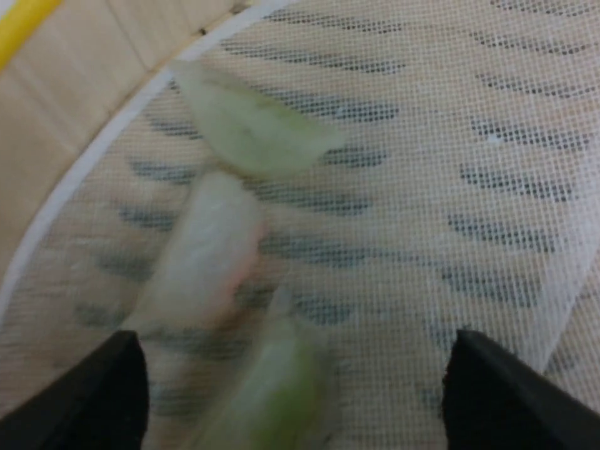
> Tell me the distance from the viewpoint to the pinkish-white dumpling at <207, 250>. In cm, please.
13.7 cm
> depth from camera for the spot at <312, 331>
In cm, please.
12.9 cm
> How much is the distance from the pale green dumpling at <257, 128> to the pinkish-white dumpling at <207, 250>? In cm, please.
3.6 cm
> Tell me how far into the scene the pale green dumpling at <257, 128> sits, measured from the camera. In cm, please.
15.0 cm
